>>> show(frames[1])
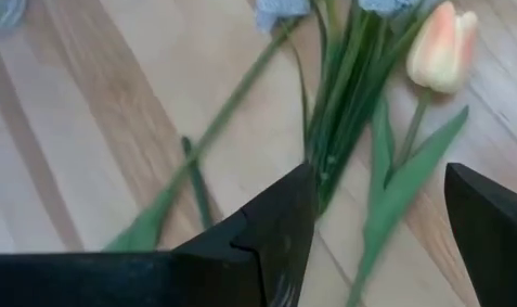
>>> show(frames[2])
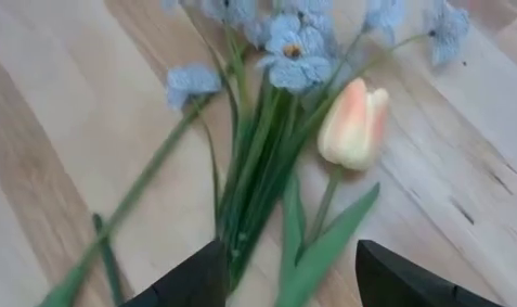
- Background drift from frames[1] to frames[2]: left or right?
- Left
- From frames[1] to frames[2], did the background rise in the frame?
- No
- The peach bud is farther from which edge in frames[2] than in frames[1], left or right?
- Right
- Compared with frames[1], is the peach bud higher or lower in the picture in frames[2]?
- Lower
